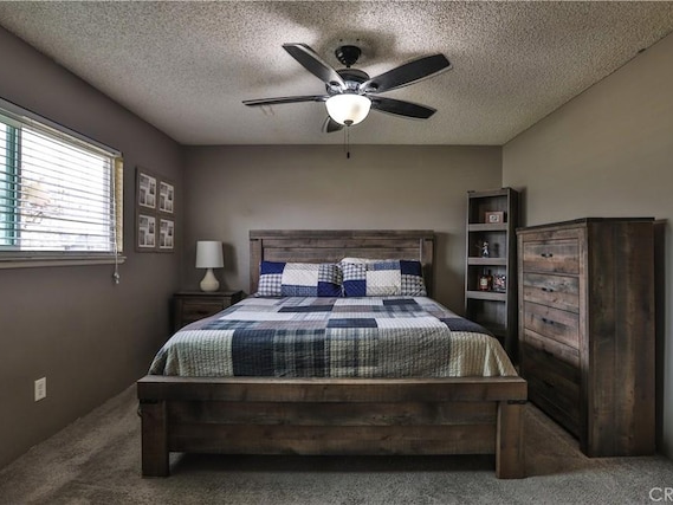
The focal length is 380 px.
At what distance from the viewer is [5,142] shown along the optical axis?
2047 mm

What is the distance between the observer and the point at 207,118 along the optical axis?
10.9ft

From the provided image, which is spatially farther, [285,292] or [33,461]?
[285,292]

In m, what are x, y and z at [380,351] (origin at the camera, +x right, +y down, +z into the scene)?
(0.22, 0.50, 1.91)

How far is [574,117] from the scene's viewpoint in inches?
110

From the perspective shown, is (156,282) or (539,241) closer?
(539,241)

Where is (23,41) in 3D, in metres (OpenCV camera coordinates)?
(-1.70, -1.14, 2.12)

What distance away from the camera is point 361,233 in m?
4.00

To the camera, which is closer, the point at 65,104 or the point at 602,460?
the point at 602,460

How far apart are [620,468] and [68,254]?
3345mm

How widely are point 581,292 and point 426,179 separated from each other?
226cm

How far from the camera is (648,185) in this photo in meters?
2.12

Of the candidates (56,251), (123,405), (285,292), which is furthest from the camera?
(285,292)

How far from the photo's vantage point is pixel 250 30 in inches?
77.8

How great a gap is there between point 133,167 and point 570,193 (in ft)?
11.4

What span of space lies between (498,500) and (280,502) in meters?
0.97

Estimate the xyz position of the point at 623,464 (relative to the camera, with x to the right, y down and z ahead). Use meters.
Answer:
(1.50, 1.10, 1.95)

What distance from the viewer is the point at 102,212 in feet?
9.27

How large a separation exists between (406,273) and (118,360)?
249 cm

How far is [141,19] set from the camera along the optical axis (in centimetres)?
191

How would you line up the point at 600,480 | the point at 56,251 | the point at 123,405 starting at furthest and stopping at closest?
the point at 123,405
the point at 56,251
the point at 600,480

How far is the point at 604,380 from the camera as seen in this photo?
202cm

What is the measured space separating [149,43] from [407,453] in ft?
8.38
